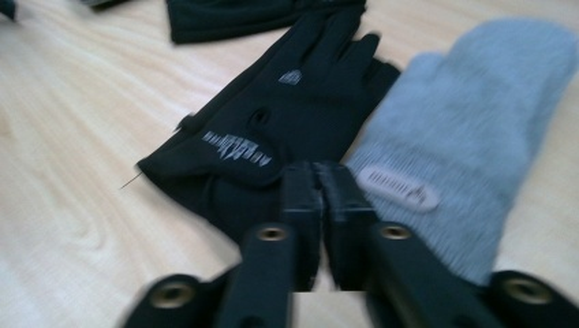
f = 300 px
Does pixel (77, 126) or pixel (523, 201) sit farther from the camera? pixel (77, 126)
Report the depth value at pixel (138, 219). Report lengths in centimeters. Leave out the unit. 16.9
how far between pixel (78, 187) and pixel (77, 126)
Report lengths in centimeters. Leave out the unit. 5.2
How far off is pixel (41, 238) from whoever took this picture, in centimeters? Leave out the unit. 16.3
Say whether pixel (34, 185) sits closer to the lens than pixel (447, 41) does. Yes
